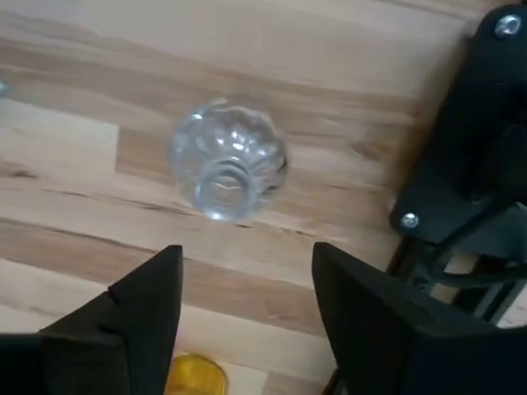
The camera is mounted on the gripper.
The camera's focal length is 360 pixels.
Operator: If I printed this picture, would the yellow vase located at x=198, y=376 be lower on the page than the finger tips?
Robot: Yes.
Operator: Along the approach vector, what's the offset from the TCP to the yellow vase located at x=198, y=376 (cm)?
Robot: About 13.7 centimetres.
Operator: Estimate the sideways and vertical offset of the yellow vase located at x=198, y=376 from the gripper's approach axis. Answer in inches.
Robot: It's 1.0 inches to the left and 7.8 inches down.
